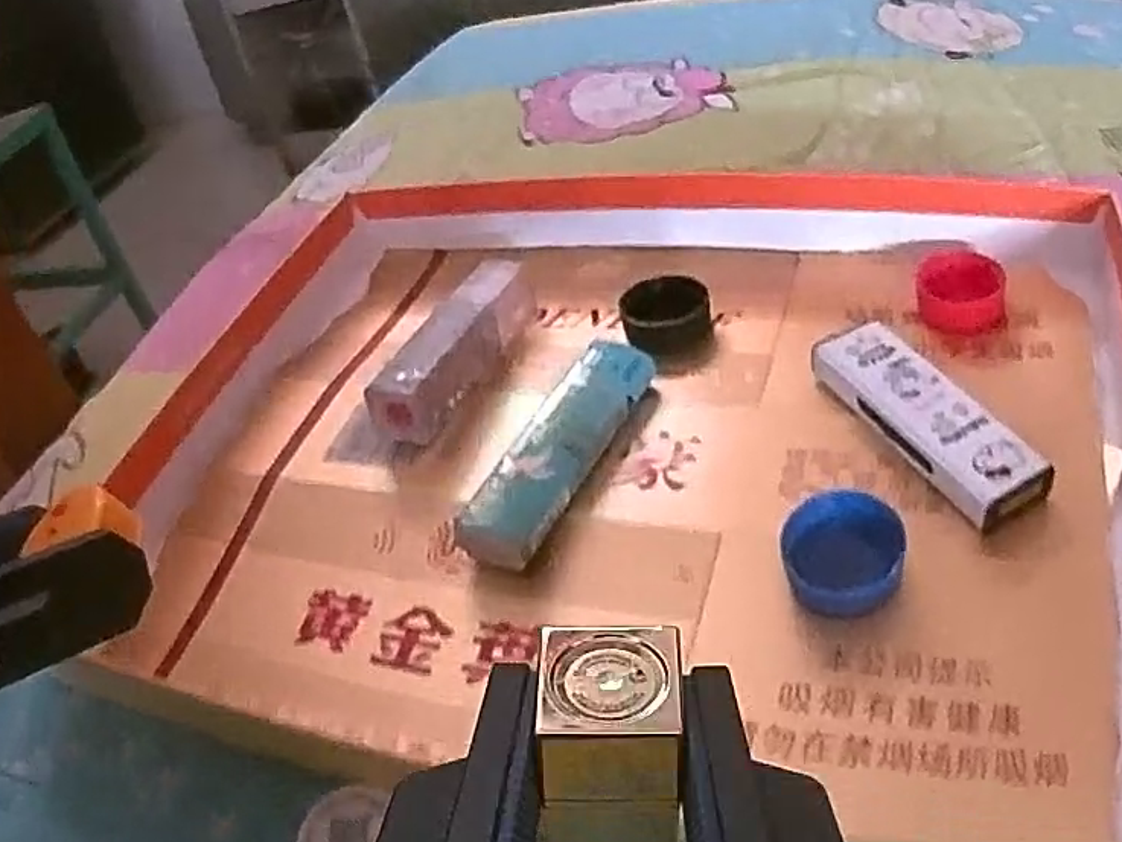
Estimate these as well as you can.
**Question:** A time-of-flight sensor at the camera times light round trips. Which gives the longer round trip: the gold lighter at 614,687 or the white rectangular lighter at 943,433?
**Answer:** the white rectangular lighter

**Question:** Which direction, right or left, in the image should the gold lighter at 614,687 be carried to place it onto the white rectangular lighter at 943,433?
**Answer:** right

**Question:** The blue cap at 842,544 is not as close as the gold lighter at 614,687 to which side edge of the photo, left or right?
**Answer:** left

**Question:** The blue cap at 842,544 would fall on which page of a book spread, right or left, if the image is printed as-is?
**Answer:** right

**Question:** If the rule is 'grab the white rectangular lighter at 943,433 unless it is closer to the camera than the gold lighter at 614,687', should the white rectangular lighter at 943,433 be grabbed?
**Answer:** yes

